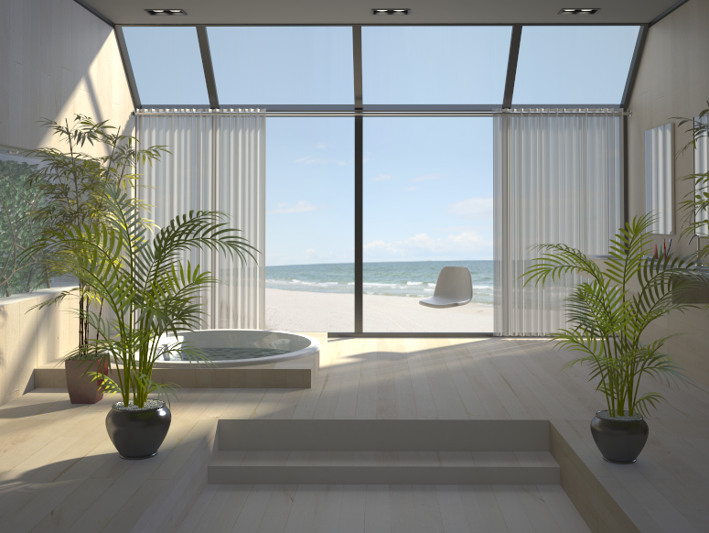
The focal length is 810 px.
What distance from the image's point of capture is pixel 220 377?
5410 millimetres

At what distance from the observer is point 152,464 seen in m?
3.80

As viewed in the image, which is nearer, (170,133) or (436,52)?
(170,133)

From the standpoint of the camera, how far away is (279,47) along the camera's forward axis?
17314 mm

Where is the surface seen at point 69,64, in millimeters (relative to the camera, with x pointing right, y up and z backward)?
(-2084, 1472, -5855)

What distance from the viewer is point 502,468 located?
4293 mm

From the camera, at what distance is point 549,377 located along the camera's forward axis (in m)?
5.70

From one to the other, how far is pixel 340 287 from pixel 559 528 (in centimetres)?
1418

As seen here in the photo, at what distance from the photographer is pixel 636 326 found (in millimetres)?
3753

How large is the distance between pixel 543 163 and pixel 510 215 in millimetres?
571

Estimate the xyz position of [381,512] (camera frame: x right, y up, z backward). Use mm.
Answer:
(127, -1150, -3931)

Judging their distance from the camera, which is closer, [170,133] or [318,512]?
[318,512]

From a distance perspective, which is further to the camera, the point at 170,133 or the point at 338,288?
the point at 338,288

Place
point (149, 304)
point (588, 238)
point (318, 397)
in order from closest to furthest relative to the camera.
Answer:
1. point (149, 304)
2. point (318, 397)
3. point (588, 238)

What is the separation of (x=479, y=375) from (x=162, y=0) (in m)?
3.64

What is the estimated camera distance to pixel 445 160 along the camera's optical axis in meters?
17.6

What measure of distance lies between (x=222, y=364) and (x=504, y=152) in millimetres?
3364

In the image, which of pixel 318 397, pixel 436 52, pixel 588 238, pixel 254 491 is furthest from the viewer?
pixel 436 52

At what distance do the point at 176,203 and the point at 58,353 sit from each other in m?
2.05

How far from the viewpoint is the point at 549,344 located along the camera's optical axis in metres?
7.11

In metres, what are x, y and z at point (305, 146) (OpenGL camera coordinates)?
(-1.08, 2.60, -17.54)

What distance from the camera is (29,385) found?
17.7 ft

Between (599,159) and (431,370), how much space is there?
2.73 m
